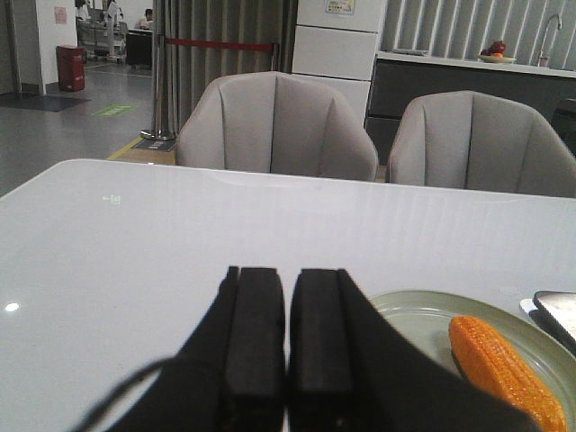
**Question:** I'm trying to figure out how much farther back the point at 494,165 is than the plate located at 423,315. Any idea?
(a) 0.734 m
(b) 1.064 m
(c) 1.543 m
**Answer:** (a) 0.734 m

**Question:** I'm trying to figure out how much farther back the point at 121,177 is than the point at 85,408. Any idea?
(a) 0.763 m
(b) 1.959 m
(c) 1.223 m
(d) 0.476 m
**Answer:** (d) 0.476 m

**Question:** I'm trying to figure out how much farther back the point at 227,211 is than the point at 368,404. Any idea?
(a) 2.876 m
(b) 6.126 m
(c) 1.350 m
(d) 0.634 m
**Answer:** (d) 0.634 m

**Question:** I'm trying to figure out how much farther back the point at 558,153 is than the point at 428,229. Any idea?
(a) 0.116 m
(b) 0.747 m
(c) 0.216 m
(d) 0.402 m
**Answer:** (d) 0.402 m

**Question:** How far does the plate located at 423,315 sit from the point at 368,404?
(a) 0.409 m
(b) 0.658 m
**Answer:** (a) 0.409 m

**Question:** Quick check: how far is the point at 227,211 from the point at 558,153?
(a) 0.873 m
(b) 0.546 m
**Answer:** (a) 0.873 m

